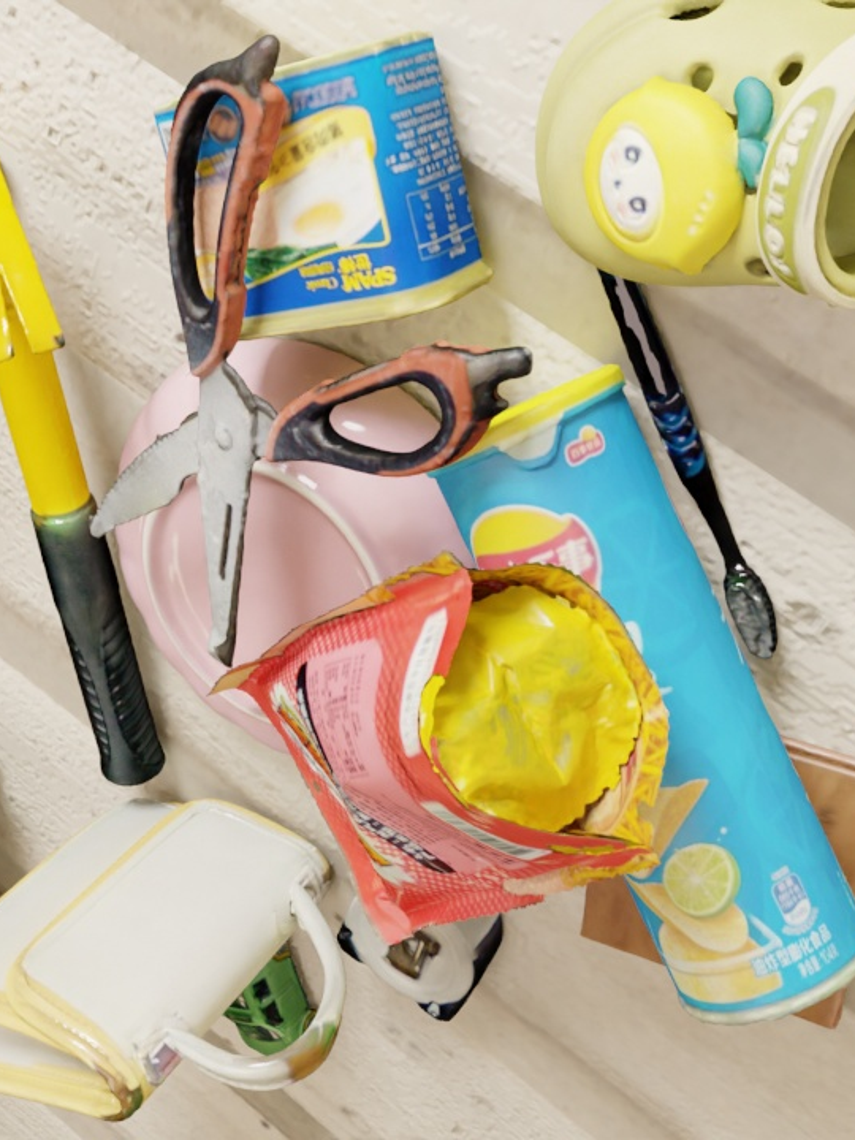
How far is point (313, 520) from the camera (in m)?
0.568
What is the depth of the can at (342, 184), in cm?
48.9
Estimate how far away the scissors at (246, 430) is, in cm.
48.7
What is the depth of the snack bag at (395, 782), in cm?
49.6
